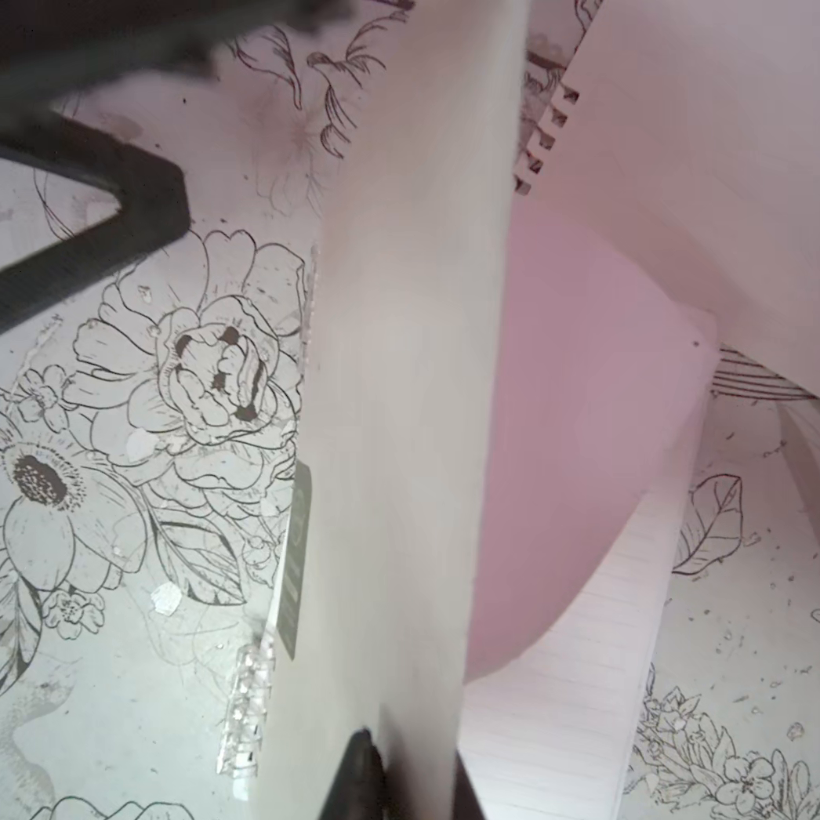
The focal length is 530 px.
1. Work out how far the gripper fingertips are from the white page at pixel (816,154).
It measures 249 millimeters.
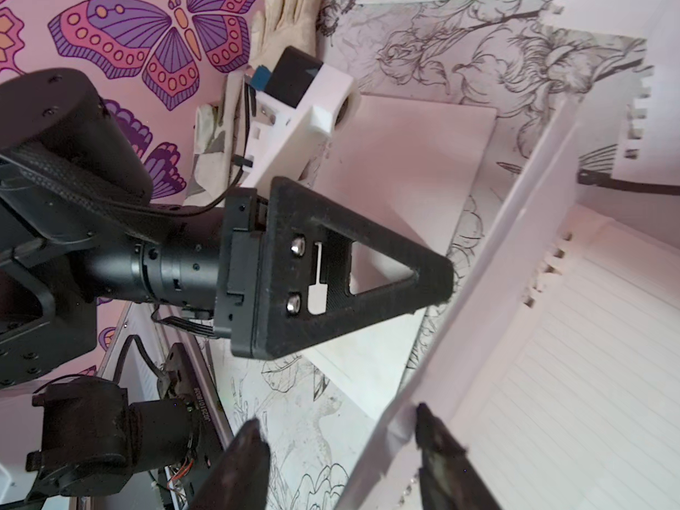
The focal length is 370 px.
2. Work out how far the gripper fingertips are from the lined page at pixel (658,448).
It measures 159 millimeters.
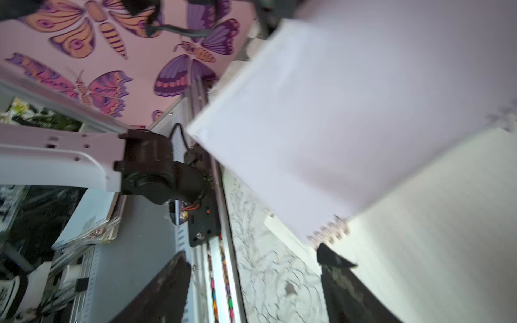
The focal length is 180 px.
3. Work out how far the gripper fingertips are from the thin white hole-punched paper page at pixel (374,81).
It measures 138 millimeters.
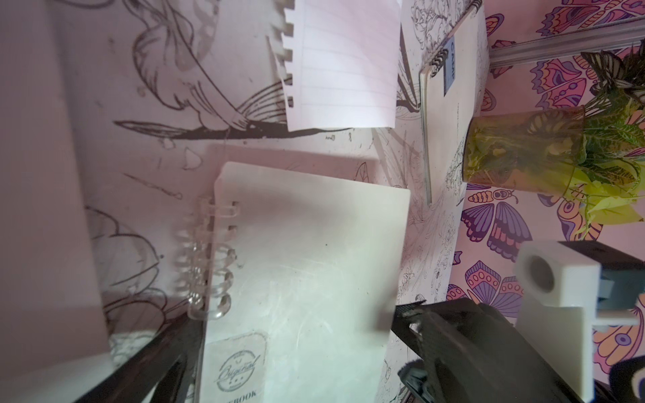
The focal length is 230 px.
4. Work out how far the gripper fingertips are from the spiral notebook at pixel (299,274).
It measures 31 millimeters.
